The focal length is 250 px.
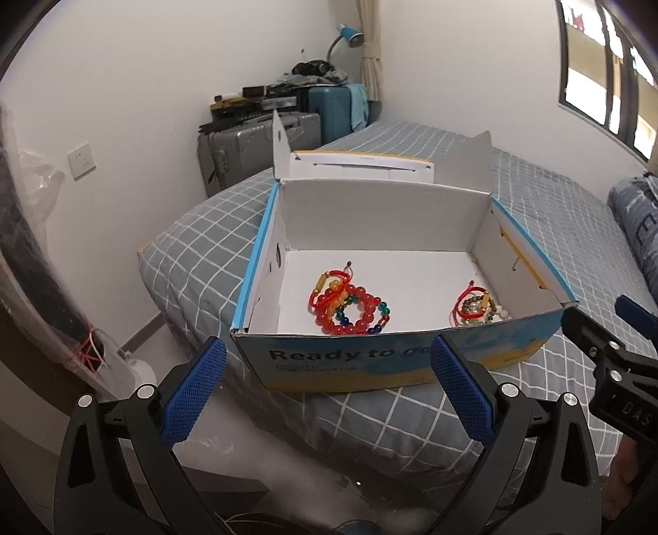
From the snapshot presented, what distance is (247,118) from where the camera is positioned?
0.745 m

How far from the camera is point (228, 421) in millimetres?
672

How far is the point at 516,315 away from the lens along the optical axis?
0.276 metres

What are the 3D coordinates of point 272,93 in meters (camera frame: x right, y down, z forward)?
(-0.223, -0.721, 0.830)

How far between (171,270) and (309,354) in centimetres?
33.2

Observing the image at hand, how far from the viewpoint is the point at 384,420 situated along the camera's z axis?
0.223m

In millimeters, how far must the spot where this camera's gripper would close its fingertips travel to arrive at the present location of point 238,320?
67

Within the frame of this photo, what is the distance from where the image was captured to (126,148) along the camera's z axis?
0.537 meters

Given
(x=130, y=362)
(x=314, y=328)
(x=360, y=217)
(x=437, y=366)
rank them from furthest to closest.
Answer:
(x=130, y=362) > (x=360, y=217) > (x=314, y=328) > (x=437, y=366)

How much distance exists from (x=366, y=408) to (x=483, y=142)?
0.444 m

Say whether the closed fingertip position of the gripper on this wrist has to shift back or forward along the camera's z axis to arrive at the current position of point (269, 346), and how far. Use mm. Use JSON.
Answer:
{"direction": "forward", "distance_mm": 30}

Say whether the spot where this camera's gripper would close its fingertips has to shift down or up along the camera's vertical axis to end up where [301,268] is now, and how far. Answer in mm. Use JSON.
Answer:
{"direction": "up", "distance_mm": 38}

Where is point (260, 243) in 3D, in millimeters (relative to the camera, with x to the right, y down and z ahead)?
(-59, -24, 220)

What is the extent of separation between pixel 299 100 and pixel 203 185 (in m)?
0.532

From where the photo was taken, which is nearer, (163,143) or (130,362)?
(163,143)

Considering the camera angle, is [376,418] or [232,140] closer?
[376,418]

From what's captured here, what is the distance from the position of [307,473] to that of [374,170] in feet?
2.734

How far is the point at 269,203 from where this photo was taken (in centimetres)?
27.2

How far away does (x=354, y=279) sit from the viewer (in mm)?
350

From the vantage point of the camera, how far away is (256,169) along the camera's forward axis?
747 millimetres

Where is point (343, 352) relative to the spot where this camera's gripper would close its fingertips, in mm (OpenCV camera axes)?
(12, 22, 38)

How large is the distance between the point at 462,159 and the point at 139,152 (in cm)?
90.5

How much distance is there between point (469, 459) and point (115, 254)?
3.362 feet

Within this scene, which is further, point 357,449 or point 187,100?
point 187,100

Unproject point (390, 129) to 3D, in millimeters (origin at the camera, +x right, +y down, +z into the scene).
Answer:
(303, -674, 1056)

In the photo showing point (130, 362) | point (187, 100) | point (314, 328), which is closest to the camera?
point (314, 328)

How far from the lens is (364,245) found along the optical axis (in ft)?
1.286
